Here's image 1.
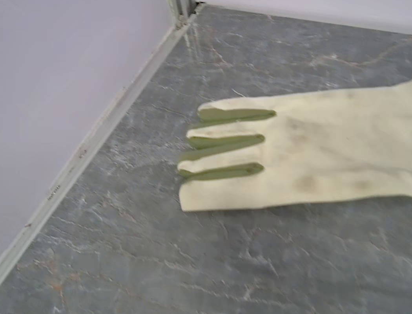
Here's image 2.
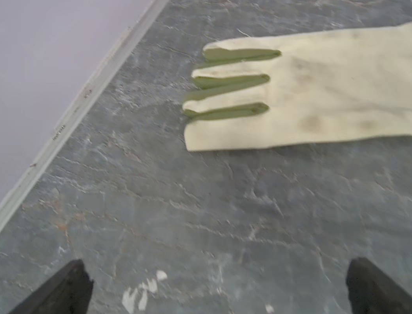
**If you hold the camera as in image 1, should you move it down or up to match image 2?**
down

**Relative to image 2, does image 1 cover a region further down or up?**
up

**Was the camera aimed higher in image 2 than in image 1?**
no

